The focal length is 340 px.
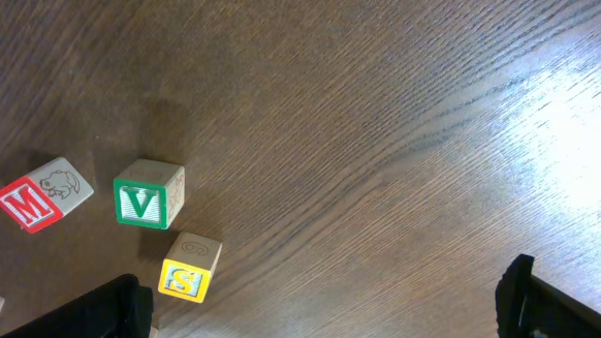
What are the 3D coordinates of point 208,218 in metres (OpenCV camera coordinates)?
(-0.064, 0.034, 0.232)

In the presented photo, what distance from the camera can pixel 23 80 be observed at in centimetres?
19.7

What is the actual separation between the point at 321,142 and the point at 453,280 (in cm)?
15.1

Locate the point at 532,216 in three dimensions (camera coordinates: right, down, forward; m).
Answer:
(0.158, 0.032, 0.223)

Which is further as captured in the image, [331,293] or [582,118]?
[331,293]

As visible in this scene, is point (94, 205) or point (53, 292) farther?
point (53, 292)

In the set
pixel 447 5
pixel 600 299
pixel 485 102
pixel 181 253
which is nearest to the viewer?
pixel 447 5

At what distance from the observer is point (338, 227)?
0.232 metres

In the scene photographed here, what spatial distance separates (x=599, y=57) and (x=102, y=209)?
12.50 inches

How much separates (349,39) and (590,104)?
0.146m

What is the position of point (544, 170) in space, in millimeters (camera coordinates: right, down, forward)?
(156, 1, 208)

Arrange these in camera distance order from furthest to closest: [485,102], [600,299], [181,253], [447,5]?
[600,299]
[181,253]
[485,102]
[447,5]

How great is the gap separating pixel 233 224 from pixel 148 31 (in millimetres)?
129

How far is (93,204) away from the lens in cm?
23.1

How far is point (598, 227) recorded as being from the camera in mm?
225

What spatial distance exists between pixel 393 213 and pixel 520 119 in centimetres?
9.5

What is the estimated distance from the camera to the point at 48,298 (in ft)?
0.890

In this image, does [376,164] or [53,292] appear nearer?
[376,164]

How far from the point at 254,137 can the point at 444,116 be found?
0.375 ft

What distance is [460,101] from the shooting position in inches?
7.56

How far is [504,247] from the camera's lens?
0.235 meters

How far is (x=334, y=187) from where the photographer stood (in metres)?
0.219

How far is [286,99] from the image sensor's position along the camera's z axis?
19.5 centimetres
